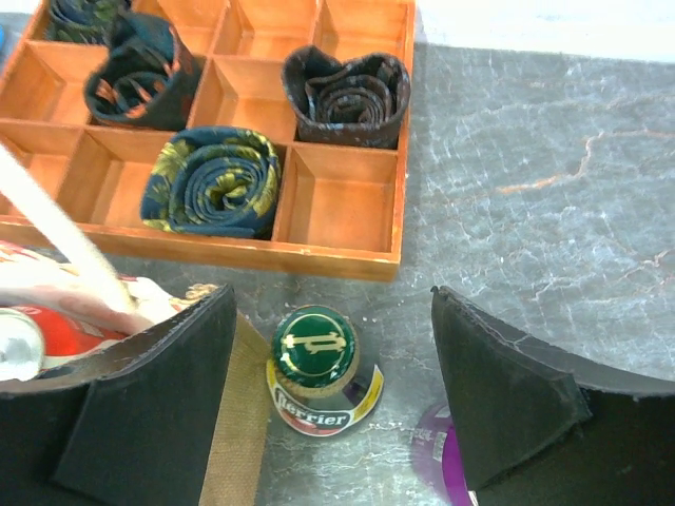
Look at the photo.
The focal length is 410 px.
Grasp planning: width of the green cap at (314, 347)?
2.6 centimetres
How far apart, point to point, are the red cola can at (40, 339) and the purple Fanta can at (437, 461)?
19.9 centimetres
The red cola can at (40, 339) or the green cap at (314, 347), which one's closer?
The green cap
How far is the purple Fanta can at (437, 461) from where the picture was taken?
19.9 centimetres
